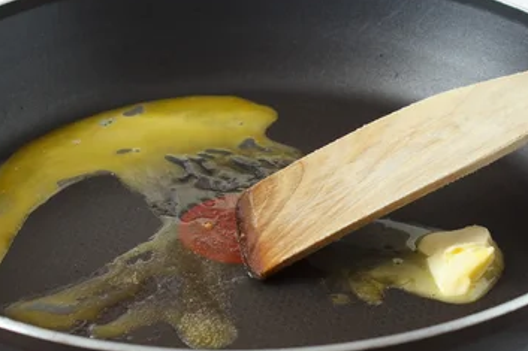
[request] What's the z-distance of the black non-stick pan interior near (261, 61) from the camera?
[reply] 70.6 centimetres
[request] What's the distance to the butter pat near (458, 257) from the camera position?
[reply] 57.6 centimetres
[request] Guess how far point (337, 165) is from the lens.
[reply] 59.8 centimetres
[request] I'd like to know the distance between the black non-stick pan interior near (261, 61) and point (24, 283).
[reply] 16.7 centimetres
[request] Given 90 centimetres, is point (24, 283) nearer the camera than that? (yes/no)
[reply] yes
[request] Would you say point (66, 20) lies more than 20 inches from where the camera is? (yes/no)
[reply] yes
